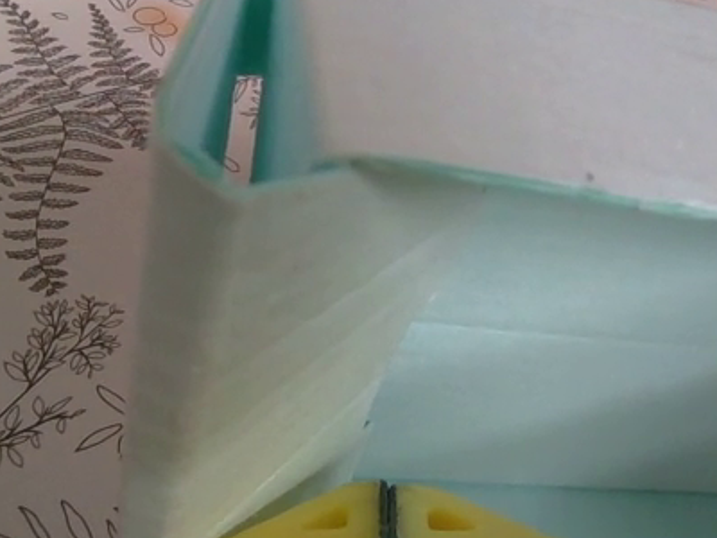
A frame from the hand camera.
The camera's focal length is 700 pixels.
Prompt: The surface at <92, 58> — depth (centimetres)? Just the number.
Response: 18.5

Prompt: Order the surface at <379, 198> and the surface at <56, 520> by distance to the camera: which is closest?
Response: surface at <379, 198>

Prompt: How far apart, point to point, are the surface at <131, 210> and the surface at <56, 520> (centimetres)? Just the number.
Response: 6.9

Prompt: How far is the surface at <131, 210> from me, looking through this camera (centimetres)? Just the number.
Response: 16.1

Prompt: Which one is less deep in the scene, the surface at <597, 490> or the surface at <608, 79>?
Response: surface at <608, 79>

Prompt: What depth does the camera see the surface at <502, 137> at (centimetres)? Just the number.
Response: 6.6

